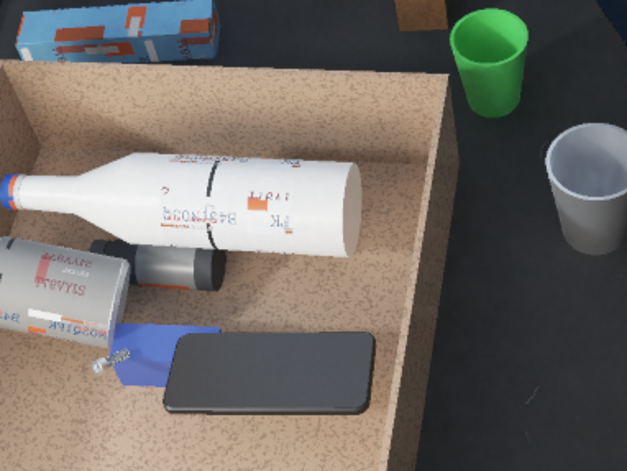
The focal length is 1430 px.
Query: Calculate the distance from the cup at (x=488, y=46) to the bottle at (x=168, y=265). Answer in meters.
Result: Around 0.349 m, point to point.
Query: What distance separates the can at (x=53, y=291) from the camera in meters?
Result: It's about 1.135 m away.
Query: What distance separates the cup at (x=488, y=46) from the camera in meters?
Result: Depth: 1.279 m.
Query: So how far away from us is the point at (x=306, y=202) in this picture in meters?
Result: Roughly 1.120 m.
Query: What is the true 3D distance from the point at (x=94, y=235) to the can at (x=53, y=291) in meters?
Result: ~0.146 m
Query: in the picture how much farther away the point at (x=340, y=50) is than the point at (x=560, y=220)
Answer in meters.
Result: 0.180 m farther.
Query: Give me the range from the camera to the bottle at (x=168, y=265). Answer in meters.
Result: 1.194 m.
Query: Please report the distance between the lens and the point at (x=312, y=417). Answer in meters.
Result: About 1.137 m from the camera.
